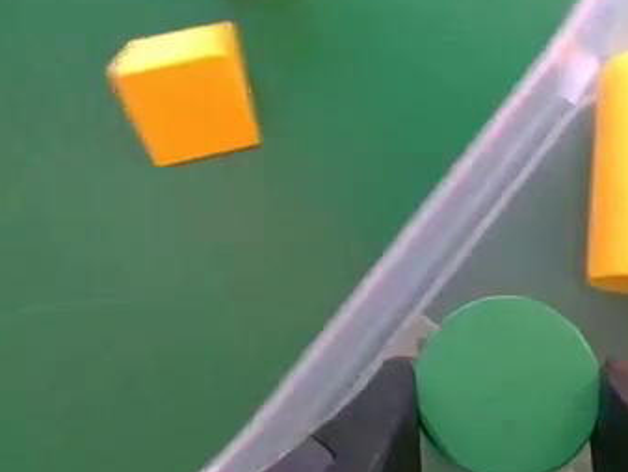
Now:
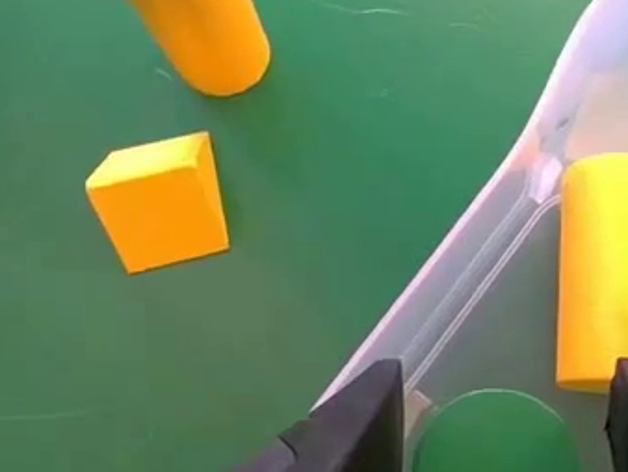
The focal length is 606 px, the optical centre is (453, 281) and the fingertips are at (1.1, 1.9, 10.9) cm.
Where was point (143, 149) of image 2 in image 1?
[166, 38]
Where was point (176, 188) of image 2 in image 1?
[204, 78]
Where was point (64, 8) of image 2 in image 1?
out of view
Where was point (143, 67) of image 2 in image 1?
out of view
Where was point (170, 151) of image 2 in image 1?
[196, 40]
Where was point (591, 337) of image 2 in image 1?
[623, 236]
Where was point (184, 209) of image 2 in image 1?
[213, 101]
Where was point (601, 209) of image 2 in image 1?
out of view
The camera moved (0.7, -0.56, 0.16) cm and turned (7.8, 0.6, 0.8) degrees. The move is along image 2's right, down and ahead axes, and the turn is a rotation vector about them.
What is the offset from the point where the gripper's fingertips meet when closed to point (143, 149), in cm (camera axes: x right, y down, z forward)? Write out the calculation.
In image 1: (166, 38)
Lens distortion: small
Without the rotation = (166, 38) rotated by (-7.8, -0.6, -0.8) degrees = (168, 132)
Disparity in x = 168 - 143 = 25 px
Pixels from centre = 168 - 453 = -285 px
Depth = (focal length · move right - pixels from centre · move ahead) / disparity = (606 · 0.7 - (-285) · 0.16) / 25 = (424.2 - (-45.6)) / 25 = 469.8 / 25 = 18.8 cm
Right of the camera = (x - centre x) · depth / focal length = (143 - 453) · 18.8 / 606 = -9.6 cm
Down from the camera = (y - centre y) · depth / focal length = (149 - 281) · 18.8 / 606 = -4.1 cm
Offset = (right, down, depth) - fingertips = (-9.6, -4.1, 18.8) - (1.1, 1.9, 10.9) = (-10.7, -6.0, 7.9) cm
Between the fingers? no
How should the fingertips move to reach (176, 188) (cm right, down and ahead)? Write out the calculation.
In image 1: (204, 78)
Lens distortion: small
Without the rotation = (204, 78) rotated by (-7.8, -0.6, -0.8) degrees = (203, 169)
Disparity in x = 203 - 176 = 27 px
Pixels from centre = 203 - 453 = -250 px
Depth = (focal length · move right - pixels from centre · move ahead) / disparity = (606 · 0.7 - (-250) · 0.16) / 27 = (424.2 - (-40)) / 27 = 464.2 / 27 = 17.2 cm
Right of the camera = (x - centre x) · depth / focal length = (176 - 453) · 17.2 / 606 = -7.9 cm
Down from the camera = (y - centre y) · depth / focal length = (188 - 281) · 17.2 / 606 = -2.6 cm
Offset = (right, down, depth) - fingertips = (-7.9, -2.6, 17.2) - (1.1, 1.9, 10.9) = (-9.0, -4.5, 6.3) cm
Between the fingers? no
